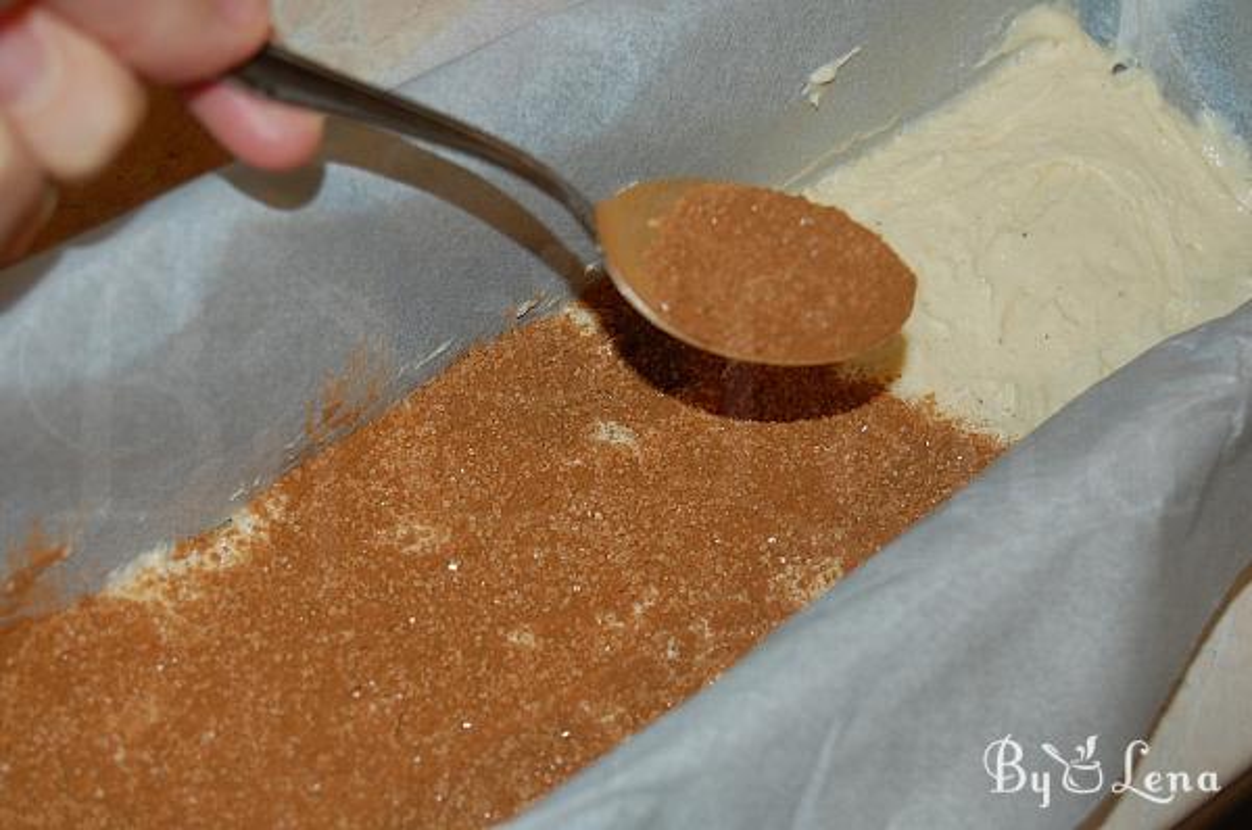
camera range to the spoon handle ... 43.8cm
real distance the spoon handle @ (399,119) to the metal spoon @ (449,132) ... 1.5cm
